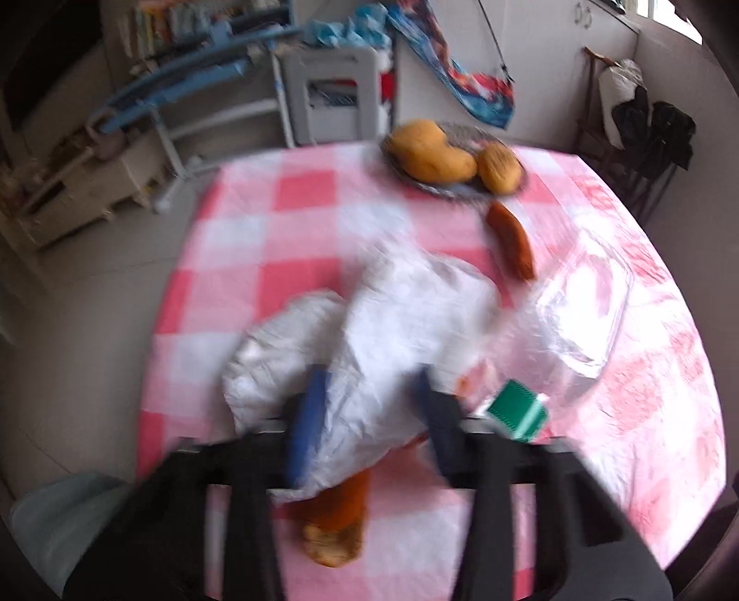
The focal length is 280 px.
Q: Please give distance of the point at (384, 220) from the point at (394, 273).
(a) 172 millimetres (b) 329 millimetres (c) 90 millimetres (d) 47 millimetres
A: c
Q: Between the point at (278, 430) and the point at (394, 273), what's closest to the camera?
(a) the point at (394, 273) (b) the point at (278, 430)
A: b
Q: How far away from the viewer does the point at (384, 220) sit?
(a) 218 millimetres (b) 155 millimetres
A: a
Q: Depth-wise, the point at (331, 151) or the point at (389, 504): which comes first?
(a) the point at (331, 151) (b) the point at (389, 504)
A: b
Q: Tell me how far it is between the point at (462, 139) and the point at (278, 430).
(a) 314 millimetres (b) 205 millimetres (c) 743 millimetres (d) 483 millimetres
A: a
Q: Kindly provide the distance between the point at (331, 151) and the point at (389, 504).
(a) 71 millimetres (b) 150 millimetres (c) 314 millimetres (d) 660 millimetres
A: c
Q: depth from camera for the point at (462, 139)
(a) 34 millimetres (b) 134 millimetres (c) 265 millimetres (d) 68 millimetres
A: c
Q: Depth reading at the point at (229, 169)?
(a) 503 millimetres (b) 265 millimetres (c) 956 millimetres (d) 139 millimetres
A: b
